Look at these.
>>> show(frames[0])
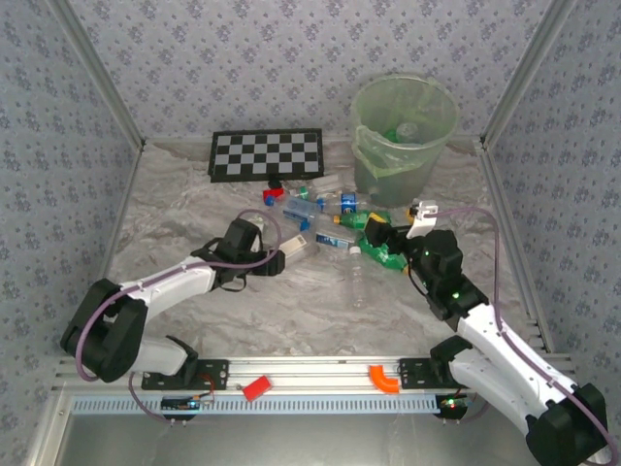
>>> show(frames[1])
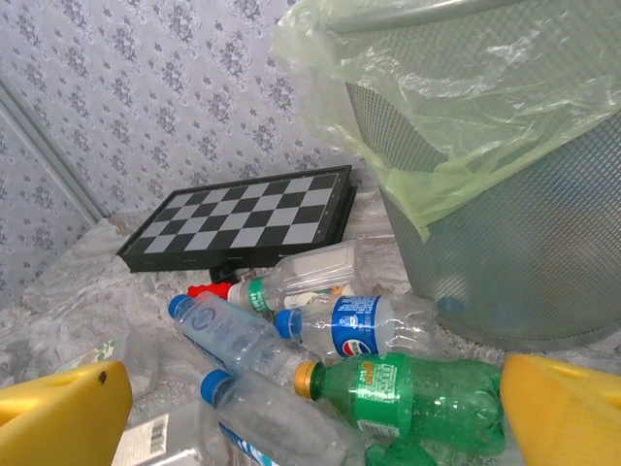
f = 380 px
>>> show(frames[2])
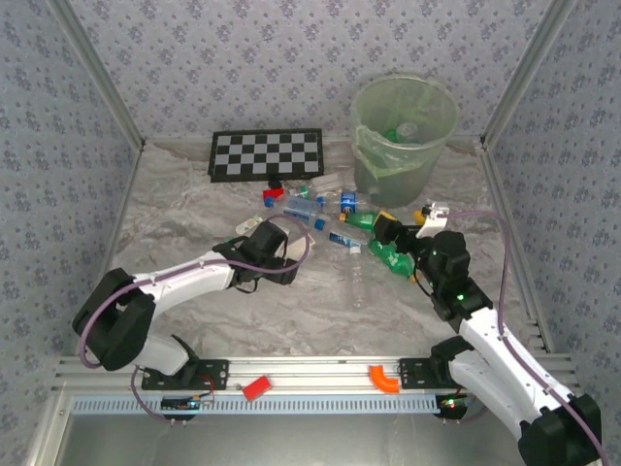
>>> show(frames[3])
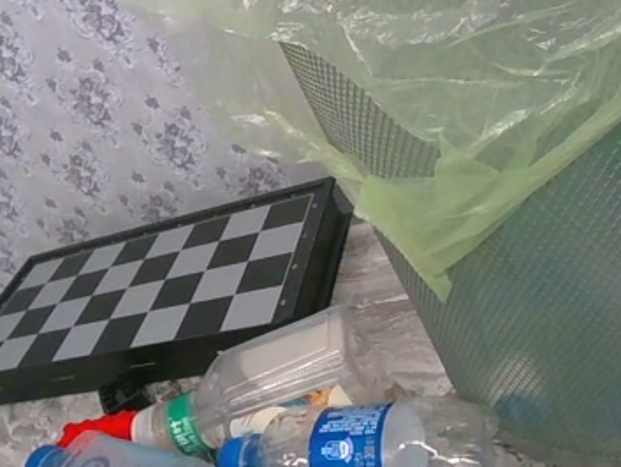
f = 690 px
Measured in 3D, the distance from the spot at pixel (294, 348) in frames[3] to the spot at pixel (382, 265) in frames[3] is 16.0 cm.
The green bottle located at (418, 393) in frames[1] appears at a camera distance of 26.1 cm.
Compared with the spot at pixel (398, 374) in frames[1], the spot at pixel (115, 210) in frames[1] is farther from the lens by 60.1 cm.
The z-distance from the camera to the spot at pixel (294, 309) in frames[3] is 46.9 cm.
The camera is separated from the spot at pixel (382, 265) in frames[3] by 54.1 cm.
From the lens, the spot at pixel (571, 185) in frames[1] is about 20.4 cm away.
